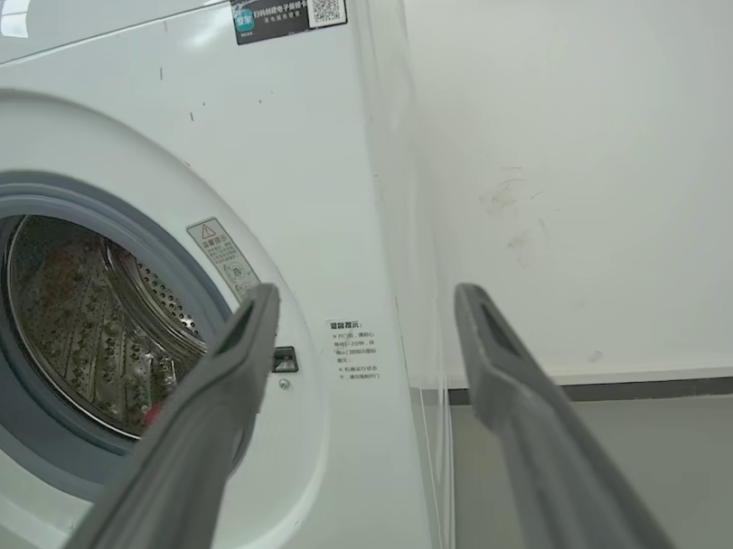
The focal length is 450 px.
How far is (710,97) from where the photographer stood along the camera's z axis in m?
0.737

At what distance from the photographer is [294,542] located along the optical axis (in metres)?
0.398

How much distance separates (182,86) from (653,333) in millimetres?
955

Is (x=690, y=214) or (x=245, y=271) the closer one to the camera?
(x=245, y=271)

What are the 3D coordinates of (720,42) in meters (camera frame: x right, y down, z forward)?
(0.580, -0.379, 0.709)

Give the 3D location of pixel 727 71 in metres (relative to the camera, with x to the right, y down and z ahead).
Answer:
(0.598, -0.337, 0.721)

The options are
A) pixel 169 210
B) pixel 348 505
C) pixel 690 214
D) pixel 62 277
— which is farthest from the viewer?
pixel 690 214

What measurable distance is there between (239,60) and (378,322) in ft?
0.611

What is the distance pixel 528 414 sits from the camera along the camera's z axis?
7.8 cm

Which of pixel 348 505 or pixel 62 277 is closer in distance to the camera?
pixel 348 505

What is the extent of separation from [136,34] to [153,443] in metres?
0.286

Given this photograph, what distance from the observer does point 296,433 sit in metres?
0.378

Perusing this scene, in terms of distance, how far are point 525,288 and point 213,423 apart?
35.67 inches

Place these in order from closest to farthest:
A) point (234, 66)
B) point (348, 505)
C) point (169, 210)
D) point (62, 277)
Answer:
point (234, 66)
point (169, 210)
point (348, 505)
point (62, 277)

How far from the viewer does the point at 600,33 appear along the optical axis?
0.736 metres

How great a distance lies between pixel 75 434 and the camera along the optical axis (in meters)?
0.512

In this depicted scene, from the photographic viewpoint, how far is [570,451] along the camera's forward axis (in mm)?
71

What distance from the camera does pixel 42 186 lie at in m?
0.331

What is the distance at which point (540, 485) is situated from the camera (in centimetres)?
7.1

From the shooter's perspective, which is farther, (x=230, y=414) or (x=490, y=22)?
(x=490, y=22)

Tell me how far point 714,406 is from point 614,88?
65.3 centimetres

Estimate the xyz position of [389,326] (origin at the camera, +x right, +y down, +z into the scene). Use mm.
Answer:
(16, 35, 307)

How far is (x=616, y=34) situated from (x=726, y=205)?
0.362 meters
